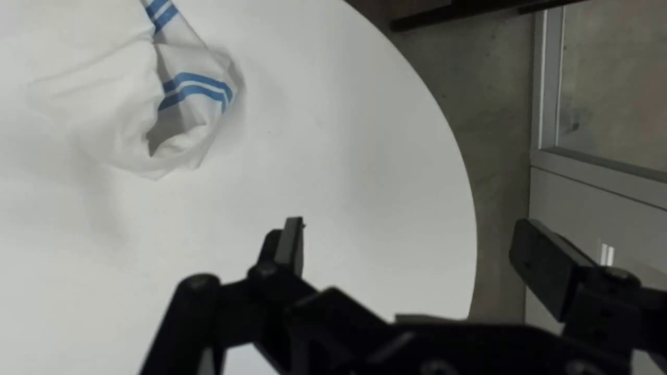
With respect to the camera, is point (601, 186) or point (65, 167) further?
point (601, 186)

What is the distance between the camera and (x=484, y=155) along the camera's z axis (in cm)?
137.7

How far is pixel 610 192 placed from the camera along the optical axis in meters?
1.077

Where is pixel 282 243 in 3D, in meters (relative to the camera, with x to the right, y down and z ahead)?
(-0.018, 0.019, 0.134)

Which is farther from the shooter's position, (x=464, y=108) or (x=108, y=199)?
(x=464, y=108)

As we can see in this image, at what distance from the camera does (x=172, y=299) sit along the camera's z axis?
103 millimetres

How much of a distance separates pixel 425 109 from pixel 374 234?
179 mm

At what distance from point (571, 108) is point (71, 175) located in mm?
1380

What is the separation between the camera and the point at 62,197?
44.7 cm

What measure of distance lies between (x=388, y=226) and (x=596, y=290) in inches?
16.59

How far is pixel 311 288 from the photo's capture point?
4.18 inches

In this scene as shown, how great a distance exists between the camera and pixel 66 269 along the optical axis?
471 millimetres

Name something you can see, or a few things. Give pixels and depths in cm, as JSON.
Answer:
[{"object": "black linkage", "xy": [333, 323], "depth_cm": 8.8}]

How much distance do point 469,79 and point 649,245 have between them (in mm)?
694

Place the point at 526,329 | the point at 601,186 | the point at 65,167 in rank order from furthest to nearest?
the point at 601,186 → the point at 65,167 → the point at 526,329

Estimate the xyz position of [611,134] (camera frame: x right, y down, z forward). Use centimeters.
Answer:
(92.2, -18.2, 127.7)

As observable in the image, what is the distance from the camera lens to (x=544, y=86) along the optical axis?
1.271m

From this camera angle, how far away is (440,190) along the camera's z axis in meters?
0.524
